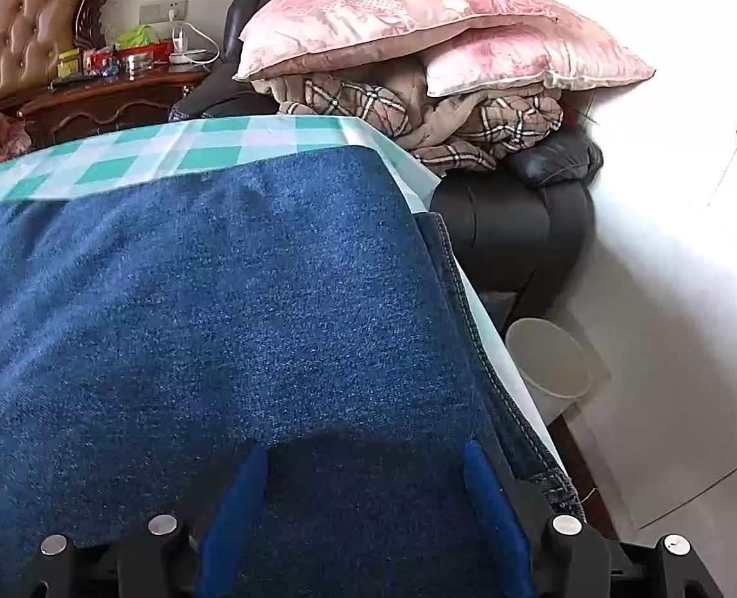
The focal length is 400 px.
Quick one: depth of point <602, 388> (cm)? ~79.4 centimetres
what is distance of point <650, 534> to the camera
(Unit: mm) ~594 millimetres
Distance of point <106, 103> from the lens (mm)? ~781 millimetres
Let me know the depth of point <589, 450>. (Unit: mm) ~821 millimetres
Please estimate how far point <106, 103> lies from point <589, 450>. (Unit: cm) ~151.9 centimetres
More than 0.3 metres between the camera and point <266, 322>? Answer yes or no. no
